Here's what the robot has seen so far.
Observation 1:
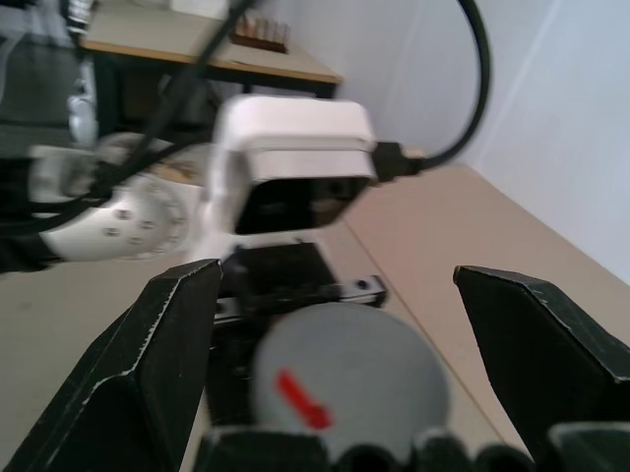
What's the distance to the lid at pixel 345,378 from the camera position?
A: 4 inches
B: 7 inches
A
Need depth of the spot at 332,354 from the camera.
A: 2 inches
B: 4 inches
B
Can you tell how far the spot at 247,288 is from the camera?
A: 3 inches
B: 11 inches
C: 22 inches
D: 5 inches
D
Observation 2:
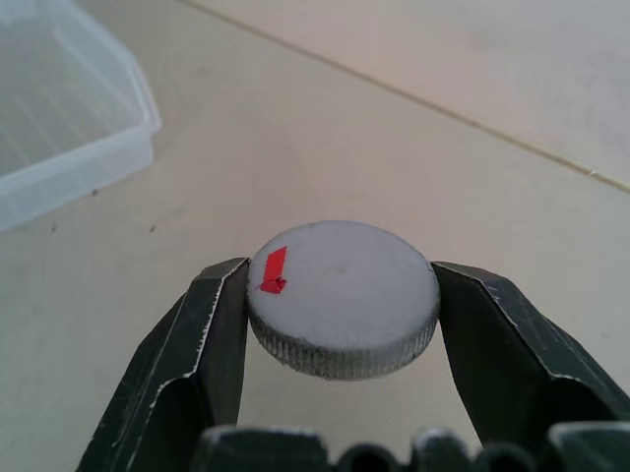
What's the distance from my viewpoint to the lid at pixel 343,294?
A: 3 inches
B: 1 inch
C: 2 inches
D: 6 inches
A
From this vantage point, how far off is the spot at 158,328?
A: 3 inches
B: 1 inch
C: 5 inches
A
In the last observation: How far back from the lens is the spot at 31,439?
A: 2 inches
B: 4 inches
B
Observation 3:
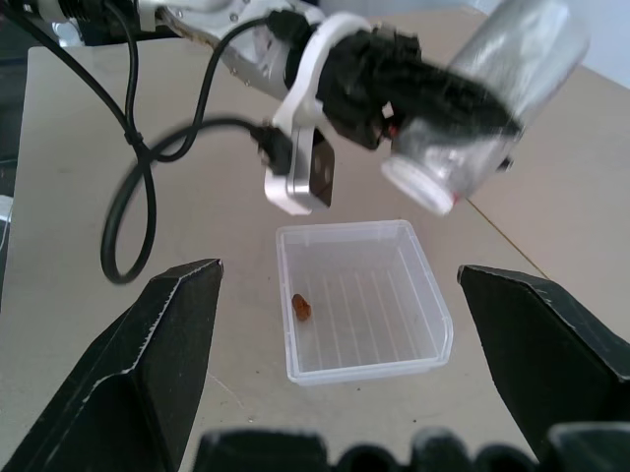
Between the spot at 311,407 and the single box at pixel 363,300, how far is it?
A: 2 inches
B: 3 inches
B
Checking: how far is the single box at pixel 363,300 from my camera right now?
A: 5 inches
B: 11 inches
B
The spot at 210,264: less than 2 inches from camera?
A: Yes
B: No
B
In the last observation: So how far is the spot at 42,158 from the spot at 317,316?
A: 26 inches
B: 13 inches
B
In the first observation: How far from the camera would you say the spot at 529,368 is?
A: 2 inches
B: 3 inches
B
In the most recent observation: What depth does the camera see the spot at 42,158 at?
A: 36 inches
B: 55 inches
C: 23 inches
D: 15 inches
D
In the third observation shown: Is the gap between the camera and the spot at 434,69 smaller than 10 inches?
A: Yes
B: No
A
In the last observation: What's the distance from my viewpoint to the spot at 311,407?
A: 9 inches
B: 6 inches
A
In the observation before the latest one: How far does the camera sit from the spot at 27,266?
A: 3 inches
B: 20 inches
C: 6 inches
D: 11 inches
C
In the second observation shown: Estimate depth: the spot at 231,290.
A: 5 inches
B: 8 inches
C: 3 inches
C
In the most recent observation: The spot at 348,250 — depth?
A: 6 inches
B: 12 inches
B
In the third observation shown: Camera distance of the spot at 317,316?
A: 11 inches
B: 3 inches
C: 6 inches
A
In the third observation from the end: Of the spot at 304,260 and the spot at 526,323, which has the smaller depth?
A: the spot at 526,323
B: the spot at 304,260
A
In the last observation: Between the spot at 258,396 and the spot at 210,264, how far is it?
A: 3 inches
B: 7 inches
B
